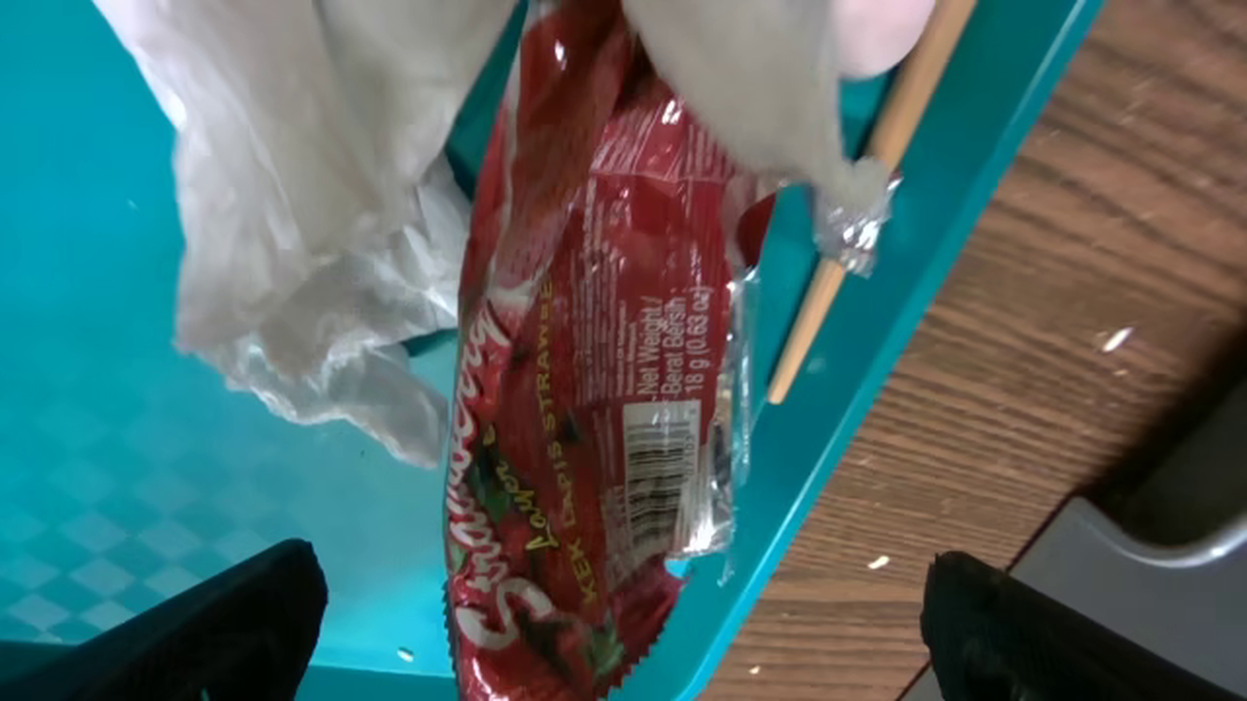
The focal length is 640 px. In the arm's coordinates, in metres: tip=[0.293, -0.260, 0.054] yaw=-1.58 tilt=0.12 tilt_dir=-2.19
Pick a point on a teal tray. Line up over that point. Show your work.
Teal tray: pixel (158, 478)
Where the gripper would land: (608, 471)
Error right in the picture ≈ -0.108 m
Error up in the picture ≈ -0.027 m
Picture right, in the arm's axes = (cos(yaw), sin(yaw)) = (cos(-1.58), sin(-1.58)) = (-0.009, -1.000)
Picture up, in the arm's axes = (-sin(yaw), cos(yaw)) = (1.000, -0.009)
Move = error right × picture right + error up × picture up = -0.108 × (-0.009, -1.000) + (-0.027) × (1.000, -0.009) = (-0.026, 0.108) m
Goal = tip + move = (0.293, -0.260) + (-0.026, 0.108) = (0.267, -0.152) m
Length of the move = √((-0.026)² + 0.108²) = 0.111 m
Lined up before the move (within 0.02 m)? 0.111 ≥ 0.02, so no
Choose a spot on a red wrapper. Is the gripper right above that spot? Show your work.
Red wrapper: pixel (612, 193)
Where the gripper would land: (608, 471)
Error right in the picture ≈ 0.002 m
Error up in the picture ≈ 0.049 m
Picture right, in the arm's axes = (cos(yaw), sin(yaw)) = (cos(-1.58), sin(-1.58)) = (-0.009, -1.000)
Picture up, in the arm's axes = (-sin(yaw), cos(yaw)) = (1.000, -0.009)
Move = error right × picture right + error up × picture up = 0.002 × (-0.009, -1.000) + 0.049 × (1.000, -0.009) = (0.049, -0.002) m
Goal = tip + move = (0.293, -0.260) + (0.049, -0.002) = (0.342, -0.262) m
Length of the move = √(0.049² + (-0.002)²) = 0.049 m
Lined up (within 0.02 m)? 0.049 ≥ 0.02, so no
